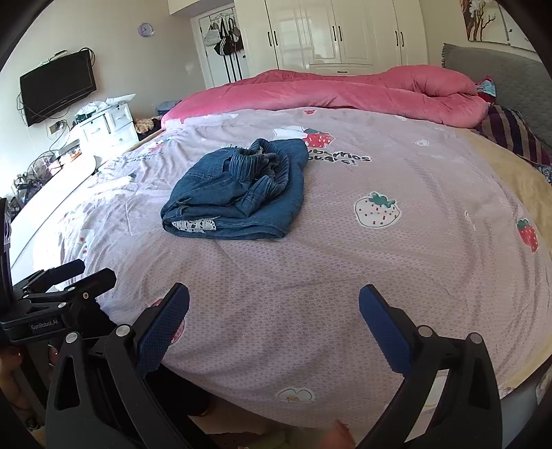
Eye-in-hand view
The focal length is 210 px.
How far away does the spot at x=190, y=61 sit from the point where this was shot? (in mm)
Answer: ~2397mm
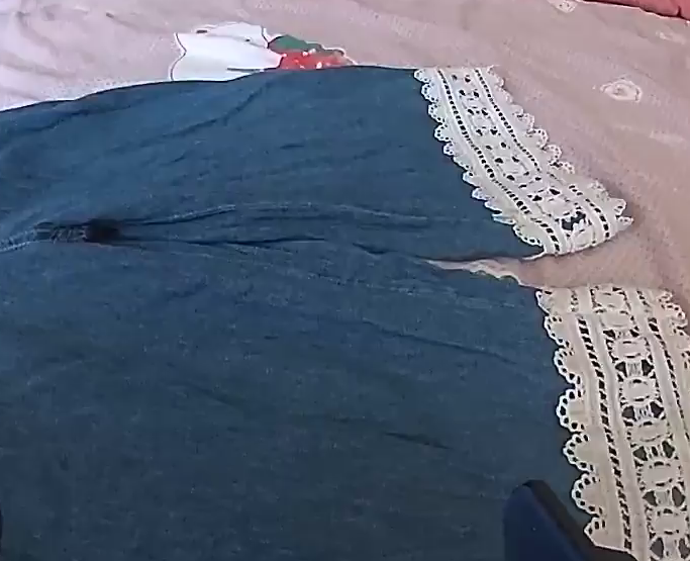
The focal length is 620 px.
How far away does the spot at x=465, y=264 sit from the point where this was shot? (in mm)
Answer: ~297mm
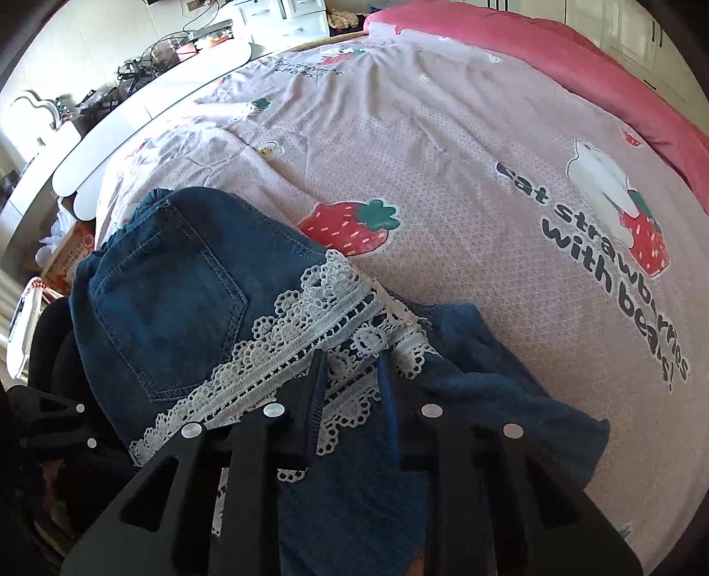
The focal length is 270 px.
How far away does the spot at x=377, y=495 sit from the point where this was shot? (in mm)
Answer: ~92mm
